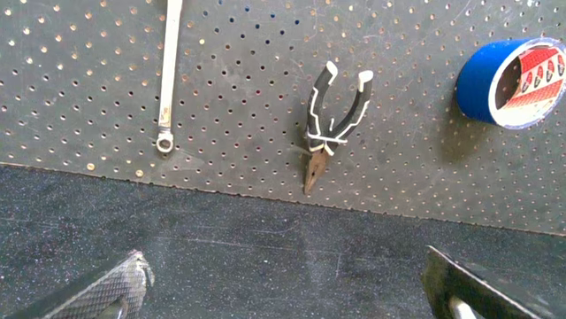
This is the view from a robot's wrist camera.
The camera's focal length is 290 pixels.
In the left-right direction, the pliers is displaced from the claw by 40mm right.
Along where the gripper points, the separation between its tips and the wrench is 220mm.
Relative to the jaws, the side-to-side position of the blue tape roll is 211mm right.
The blue tape roll lies at roughly 309mm from the camera.
